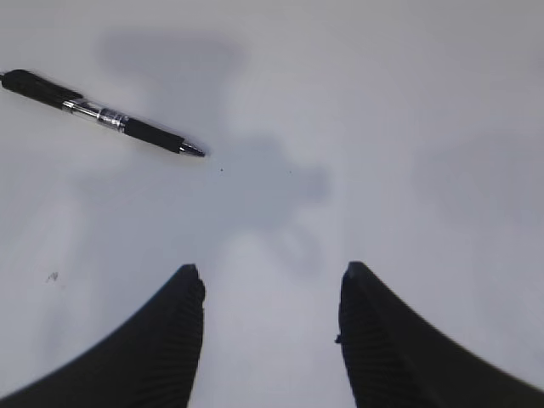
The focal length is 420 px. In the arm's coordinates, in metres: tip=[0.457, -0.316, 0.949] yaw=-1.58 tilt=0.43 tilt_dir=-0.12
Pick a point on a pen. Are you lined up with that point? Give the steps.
Pen: pixel (19, 81)
Going straight down, the gripper lands at: (253, 226)
Offset right in the picture: about -0.152 m
Offset up in the picture: about 0.098 m
Picture right, in the arm's axes = (cos(yaw), sin(yaw)) = (cos(-1.58), sin(-1.58)) = (-0.009, -1.000)
Picture up, in the arm's axes = (-sin(yaw), cos(yaw)) = (1.000, -0.009)
Move = offset right * picture right + offset up * picture up = -0.152 * (-0.009, -1.000) + 0.098 * (1.000, -0.009) = (0.099, 0.151) m
Target = tip + move = (0.457, -0.316) + (0.099, 0.151) = (0.556, -0.165) m
Distance to move = sqrt(0.099^2 + 0.151^2) = 0.181 m
Lined up (within 0.02 m)? 0.181 >= 0.02, so no
